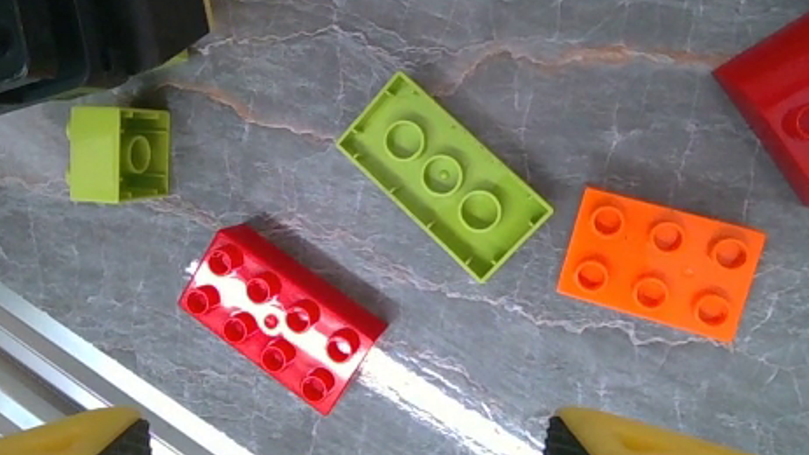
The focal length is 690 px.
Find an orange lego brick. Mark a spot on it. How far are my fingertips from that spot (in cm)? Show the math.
Where the fingertips would meet: at (346, 438), depth ≈ 9.3 cm
Orange lego brick: at (673, 266), depth ≈ 18.7 cm
Ahead = object depth − fingertip depth = 18.7 − 9.3 = 9.4 cm
Right of the fingertips ≈ 9.0 cm
Down from the fingertips ≈ -1.2 cm
Straight-line distance = √(ahead² + right² + down²) = √(9.4² + 9.0² + (-1.2)²) = 13.1 cm
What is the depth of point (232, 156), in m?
0.25
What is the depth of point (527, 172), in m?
0.22
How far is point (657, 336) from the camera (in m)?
0.21
